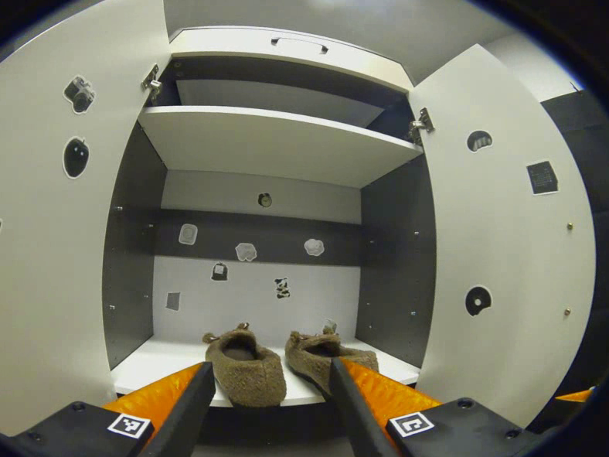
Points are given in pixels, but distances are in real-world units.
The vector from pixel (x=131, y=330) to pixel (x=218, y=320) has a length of 0.210 m.
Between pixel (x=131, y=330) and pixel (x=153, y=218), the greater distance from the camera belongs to pixel (x=153, y=218).
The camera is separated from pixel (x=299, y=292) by 0.566 m.
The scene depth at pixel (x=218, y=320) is 0.498 m.
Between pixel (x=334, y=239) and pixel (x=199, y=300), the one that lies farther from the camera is pixel (x=334, y=239).
